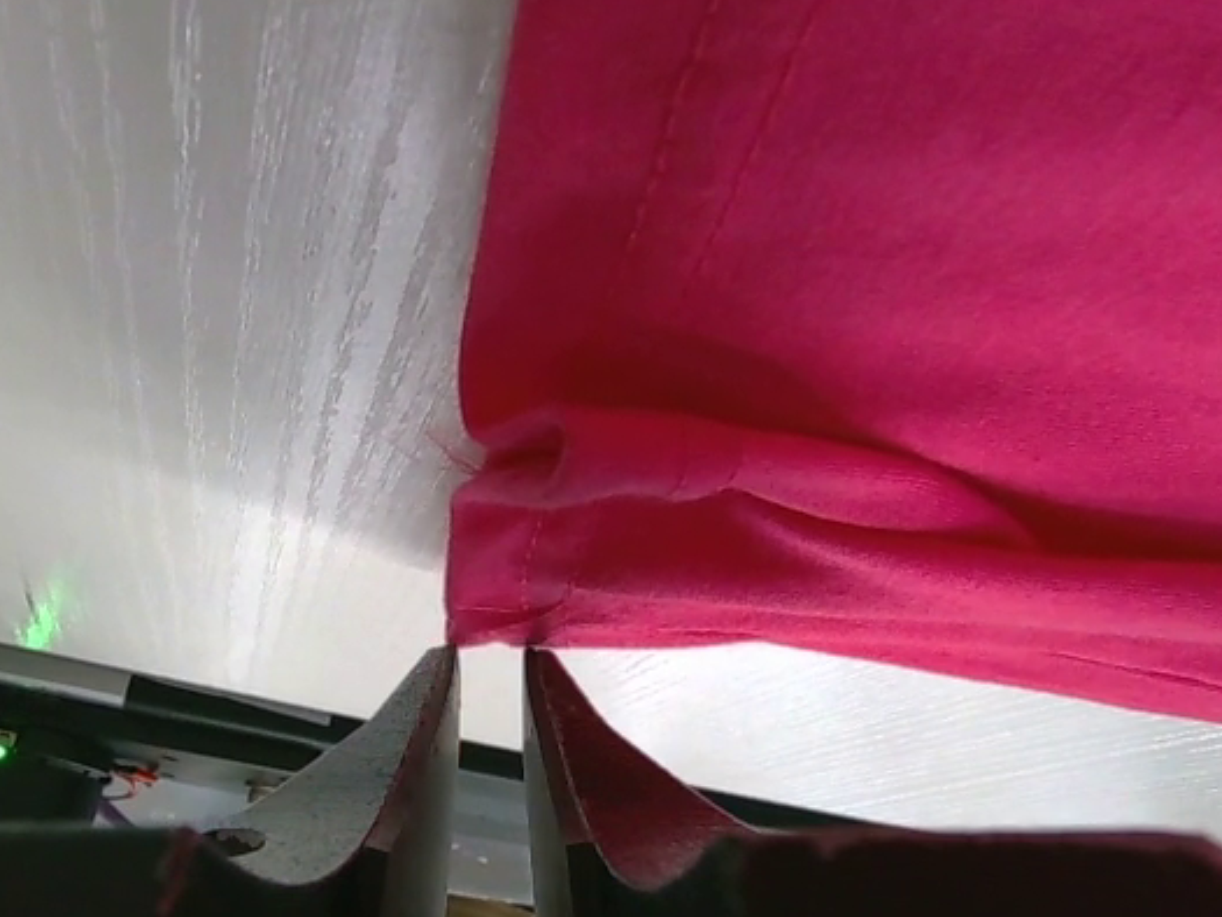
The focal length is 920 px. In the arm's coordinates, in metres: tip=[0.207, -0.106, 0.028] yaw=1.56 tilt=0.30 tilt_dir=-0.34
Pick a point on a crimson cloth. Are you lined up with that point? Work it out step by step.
Crimson cloth: at (850, 357)
Where the gripper would land: (488, 640)
Offset right in the image ~ 0.035 m
Offset up in the image ~ 0.072 m
Image right, in the arm's axes = (cos(yaw), sin(yaw)) = (cos(1.56), sin(1.56)) = (0.011, 1.000)
Image up, in the arm's axes = (-sin(yaw), cos(yaw)) = (-1.000, 0.011)
Move = offset right * image right + offset up * image up = 0.035 * (0.011, 1.000) + 0.072 * (-1.000, 0.011) = (-0.072, 0.036) m
New position = tip + move = (0.207, -0.106) + (-0.072, 0.036) = (0.135, -0.070) m
Length of the move = sqrt((-0.072)**2 + 0.036**2) = 0.080 m
Lined up (within 0.02 m)? 0.080 >= 0.02, so no
